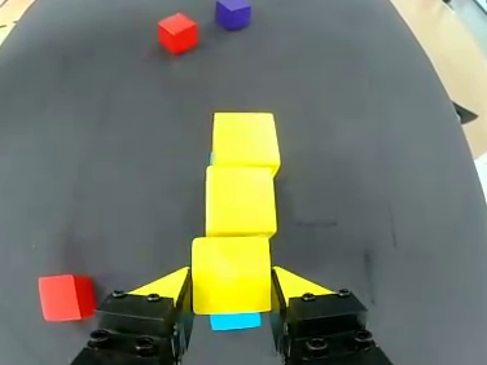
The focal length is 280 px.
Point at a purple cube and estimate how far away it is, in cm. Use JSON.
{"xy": [231, 7], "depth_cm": 27.3}
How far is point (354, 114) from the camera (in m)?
0.255
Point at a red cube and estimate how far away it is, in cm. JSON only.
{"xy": [67, 294], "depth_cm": 13.4}
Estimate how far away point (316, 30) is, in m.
0.311
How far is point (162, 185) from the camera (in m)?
0.203
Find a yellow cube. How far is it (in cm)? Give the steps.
Location: (231, 265)
Edges: (192, 275), (270, 275)
Span in the image = 270 - 192 = 78 px
Real span ~ 3.0 cm
Distance = focal length * real span / span in the image = 280 * 3.0 / 78 = 10.8 cm
